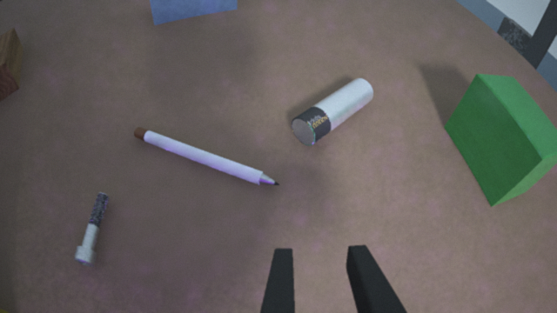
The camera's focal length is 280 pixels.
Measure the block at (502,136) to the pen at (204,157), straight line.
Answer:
19.7 cm
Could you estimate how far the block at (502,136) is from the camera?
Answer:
14.8 cm
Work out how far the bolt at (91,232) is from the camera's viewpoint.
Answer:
12.8 cm
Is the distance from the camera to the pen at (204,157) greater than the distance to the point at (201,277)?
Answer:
Yes
